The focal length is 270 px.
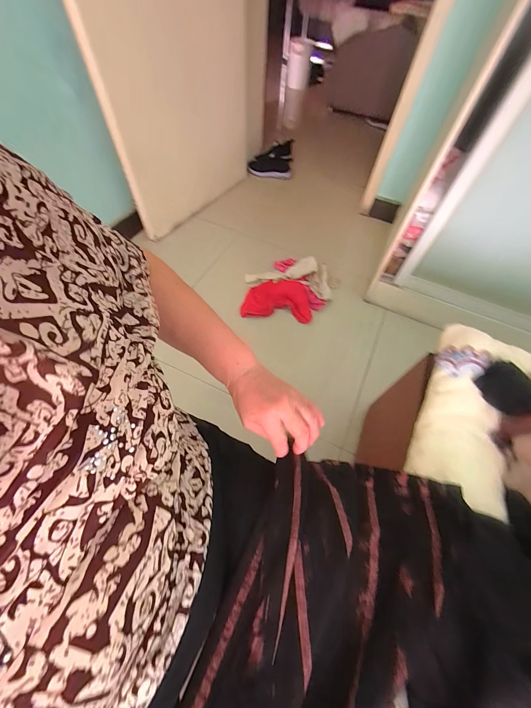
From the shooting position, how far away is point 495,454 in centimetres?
43.6

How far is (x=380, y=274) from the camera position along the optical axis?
3.683ft

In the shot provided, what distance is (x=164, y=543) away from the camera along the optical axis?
0.206 metres

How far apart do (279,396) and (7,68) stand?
130.4cm

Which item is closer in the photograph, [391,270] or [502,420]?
[502,420]

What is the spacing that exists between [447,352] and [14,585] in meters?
0.638

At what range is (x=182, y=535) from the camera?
0.860 feet

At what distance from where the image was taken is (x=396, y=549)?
0.326 metres

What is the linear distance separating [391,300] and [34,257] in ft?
3.950

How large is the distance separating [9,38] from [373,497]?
57.58 inches

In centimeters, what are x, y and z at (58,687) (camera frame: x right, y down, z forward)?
(-11.1, 17.8, 14.5)

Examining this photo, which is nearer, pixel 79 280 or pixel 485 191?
pixel 79 280

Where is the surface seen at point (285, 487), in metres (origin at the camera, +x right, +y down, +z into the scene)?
(0.027, 0.175, 0.357)

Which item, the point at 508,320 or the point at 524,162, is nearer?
the point at 524,162

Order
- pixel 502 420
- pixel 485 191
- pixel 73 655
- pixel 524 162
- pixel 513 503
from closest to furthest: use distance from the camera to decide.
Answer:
pixel 73 655, pixel 513 503, pixel 502 420, pixel 524 162, pixel 485 191

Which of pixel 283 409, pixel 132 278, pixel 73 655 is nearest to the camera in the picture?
pixel 73 655

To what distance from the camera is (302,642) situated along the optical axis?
0.268m

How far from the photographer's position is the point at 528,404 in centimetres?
45.6

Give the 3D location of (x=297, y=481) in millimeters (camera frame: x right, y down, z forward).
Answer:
(43, 173, 368)

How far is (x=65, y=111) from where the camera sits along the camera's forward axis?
0.896 metres

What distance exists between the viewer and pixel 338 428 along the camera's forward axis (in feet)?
2.840

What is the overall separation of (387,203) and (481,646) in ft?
5.705

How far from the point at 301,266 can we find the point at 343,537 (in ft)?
3.405
